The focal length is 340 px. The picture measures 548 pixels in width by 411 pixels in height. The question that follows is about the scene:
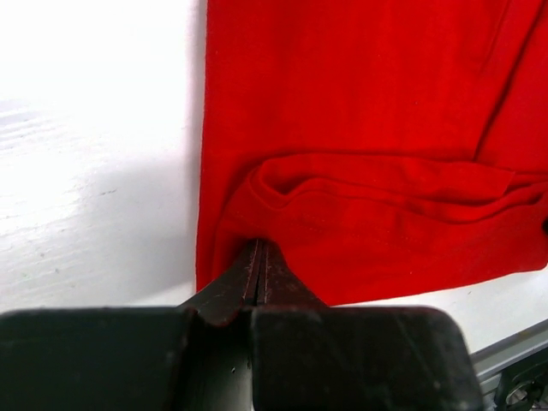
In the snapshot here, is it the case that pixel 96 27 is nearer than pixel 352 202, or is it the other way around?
pixel 96 27

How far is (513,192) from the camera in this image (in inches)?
7.23

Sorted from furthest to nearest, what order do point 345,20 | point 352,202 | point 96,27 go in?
point 352,202, point 345,20, point 96,27

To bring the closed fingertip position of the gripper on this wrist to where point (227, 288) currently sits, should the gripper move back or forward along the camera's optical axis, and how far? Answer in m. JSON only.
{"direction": "back", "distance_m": 0.059}

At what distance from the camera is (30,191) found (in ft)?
0.368

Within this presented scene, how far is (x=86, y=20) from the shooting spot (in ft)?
0.319

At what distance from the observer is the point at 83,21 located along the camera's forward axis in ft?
0.319

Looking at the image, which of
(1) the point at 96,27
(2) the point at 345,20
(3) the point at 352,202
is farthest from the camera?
(3) the point at 352,202

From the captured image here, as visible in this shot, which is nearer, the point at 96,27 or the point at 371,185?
the point at 96,27

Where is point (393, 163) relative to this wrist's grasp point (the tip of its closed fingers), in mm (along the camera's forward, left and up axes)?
(2, -59, 38)

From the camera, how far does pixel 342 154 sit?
0.142 m

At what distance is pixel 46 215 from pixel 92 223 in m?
0.015

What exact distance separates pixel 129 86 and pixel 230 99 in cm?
3.3

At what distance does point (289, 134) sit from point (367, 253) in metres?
0.074

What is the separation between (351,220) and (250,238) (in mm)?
48

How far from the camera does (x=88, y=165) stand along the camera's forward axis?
0.377ft

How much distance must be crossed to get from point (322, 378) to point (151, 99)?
108mm

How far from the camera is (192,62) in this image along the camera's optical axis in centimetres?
11.2

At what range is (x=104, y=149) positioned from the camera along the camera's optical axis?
114 mm

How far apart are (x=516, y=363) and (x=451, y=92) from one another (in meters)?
0.299

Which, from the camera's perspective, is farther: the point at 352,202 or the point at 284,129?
the point at 352,202

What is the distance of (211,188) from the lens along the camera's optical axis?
13.1 centimetres

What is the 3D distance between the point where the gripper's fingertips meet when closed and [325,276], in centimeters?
4.0

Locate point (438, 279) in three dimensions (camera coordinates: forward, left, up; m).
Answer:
(0.200, -0.098, -0.042)

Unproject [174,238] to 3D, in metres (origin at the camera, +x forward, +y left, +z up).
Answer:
(0.138, 0.042, -0.012)

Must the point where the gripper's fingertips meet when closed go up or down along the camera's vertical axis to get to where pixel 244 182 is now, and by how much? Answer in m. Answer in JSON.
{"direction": "up", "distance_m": 0.027}

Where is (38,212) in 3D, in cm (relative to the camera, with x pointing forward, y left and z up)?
(11.6, 8.3, -0.1)
